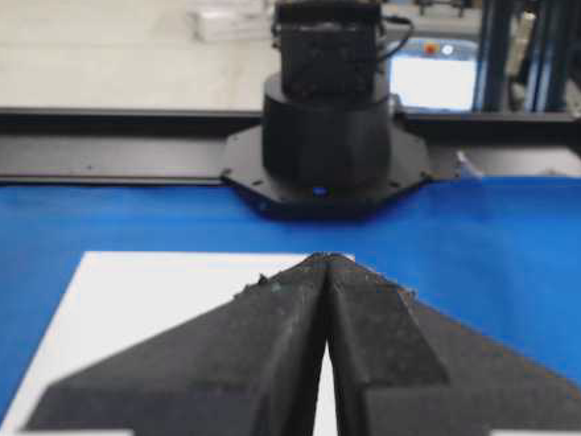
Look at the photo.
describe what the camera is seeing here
Dark gripper fingers reach over a white rectangle on a blue surface, with a black robot-like base on an angular plate behind it and a lit screen in the background.
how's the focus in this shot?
Soft, slightly blurry
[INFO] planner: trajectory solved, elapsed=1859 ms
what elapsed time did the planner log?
The planner logged 1859 ms.
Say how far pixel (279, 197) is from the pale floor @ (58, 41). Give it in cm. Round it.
328 centimetres
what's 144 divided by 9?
16
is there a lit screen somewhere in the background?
Yes, there's a lit screen at the upper right.
